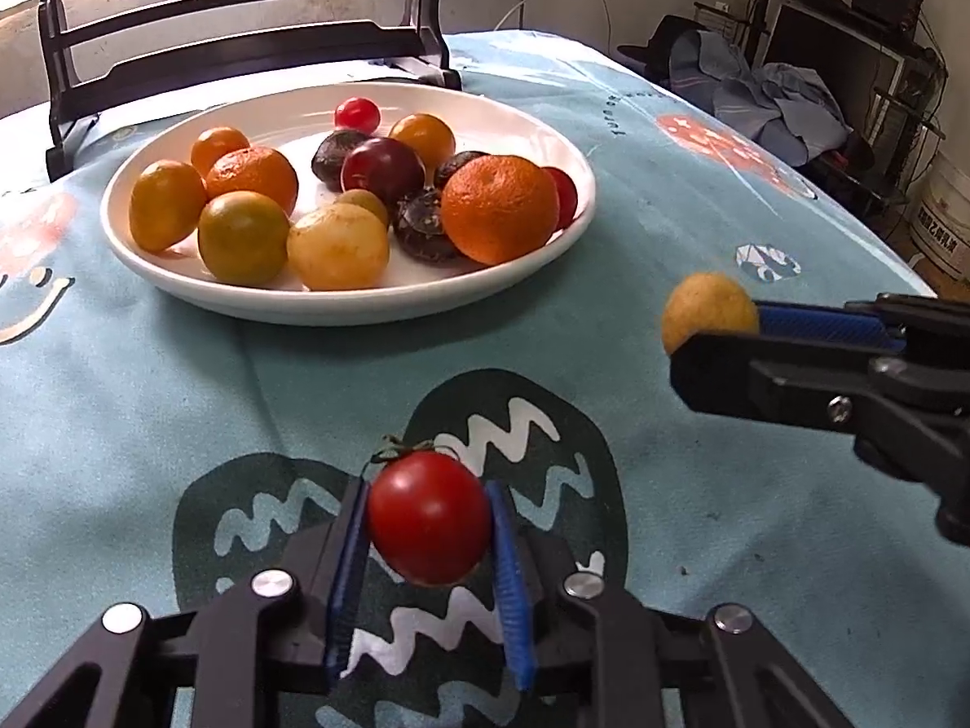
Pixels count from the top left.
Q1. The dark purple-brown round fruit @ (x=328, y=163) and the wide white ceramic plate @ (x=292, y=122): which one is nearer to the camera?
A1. the dark purple-brown round fruit

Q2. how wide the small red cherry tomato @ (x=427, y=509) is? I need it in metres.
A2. 0.029 m

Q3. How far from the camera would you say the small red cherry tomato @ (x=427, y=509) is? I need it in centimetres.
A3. 10.1 cm

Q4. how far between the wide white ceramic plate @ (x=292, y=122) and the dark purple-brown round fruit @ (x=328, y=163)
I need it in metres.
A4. 0.098 m

